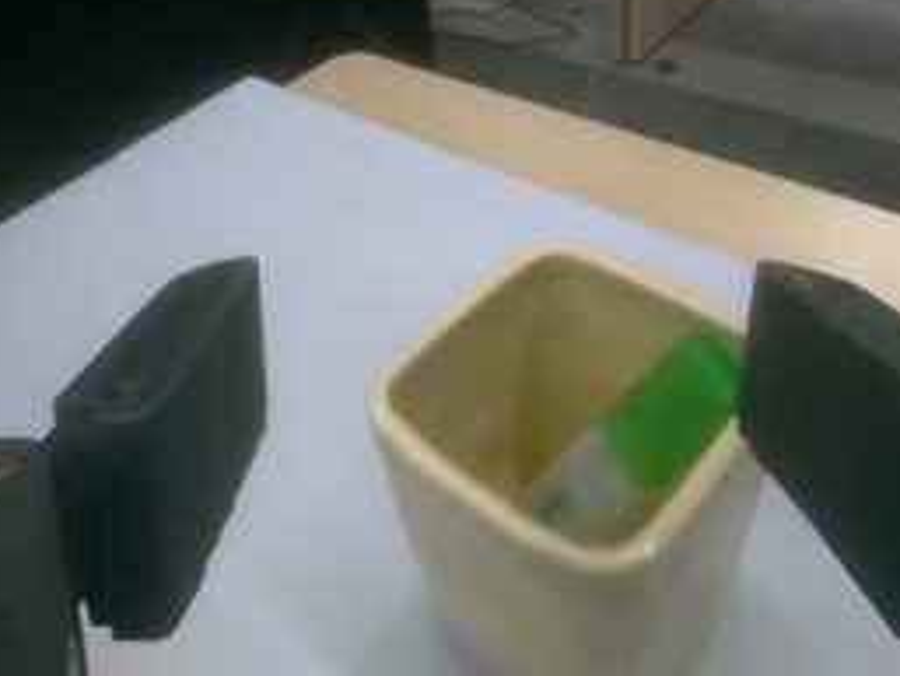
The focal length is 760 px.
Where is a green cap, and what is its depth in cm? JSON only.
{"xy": [667, 415], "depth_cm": 19.6}
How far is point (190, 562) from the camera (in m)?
0.074
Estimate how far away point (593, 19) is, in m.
1.991
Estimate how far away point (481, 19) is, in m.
2.073
